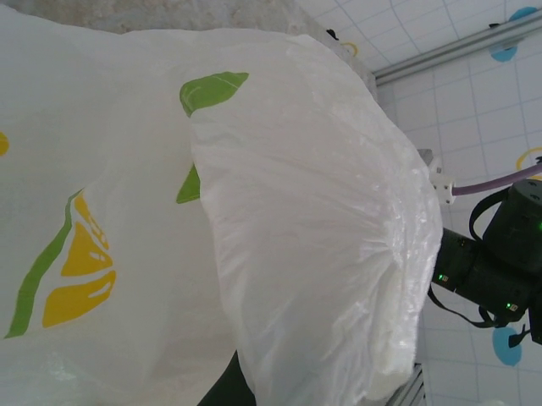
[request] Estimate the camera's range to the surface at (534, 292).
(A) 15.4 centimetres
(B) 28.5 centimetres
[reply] B
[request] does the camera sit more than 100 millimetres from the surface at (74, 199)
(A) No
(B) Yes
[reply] B
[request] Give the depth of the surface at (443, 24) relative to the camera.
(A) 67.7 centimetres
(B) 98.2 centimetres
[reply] A
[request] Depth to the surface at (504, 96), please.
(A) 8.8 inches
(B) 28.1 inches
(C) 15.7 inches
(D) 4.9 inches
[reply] B
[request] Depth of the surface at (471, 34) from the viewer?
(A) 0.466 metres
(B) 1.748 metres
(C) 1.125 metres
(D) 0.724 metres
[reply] D
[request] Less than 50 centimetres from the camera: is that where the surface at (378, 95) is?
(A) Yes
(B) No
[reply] B
